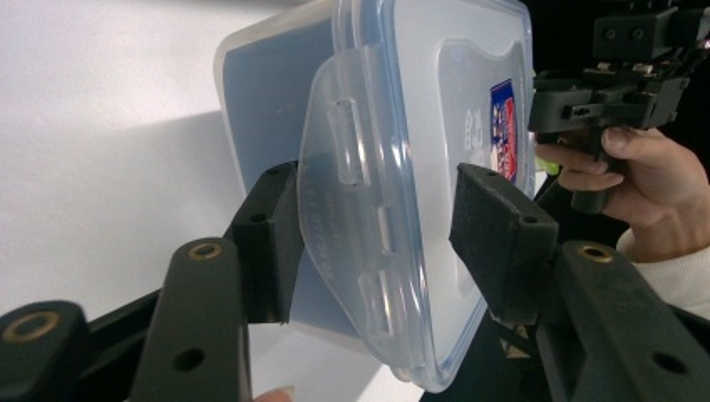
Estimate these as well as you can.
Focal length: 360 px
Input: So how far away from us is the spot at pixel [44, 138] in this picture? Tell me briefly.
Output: Its depth is about 10.5cm.
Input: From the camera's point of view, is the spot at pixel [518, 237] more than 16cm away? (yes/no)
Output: No.
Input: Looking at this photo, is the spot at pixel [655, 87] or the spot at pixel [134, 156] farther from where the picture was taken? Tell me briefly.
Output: the spot at pixel [655, 87]
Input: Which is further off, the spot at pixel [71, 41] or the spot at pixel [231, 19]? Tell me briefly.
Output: The spot at pixel [231, 19] is more distant.
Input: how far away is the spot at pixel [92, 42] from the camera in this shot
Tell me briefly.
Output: The depth is 12.3cm.
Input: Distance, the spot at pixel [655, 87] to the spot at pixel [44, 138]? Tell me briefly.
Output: About 30.4cm.
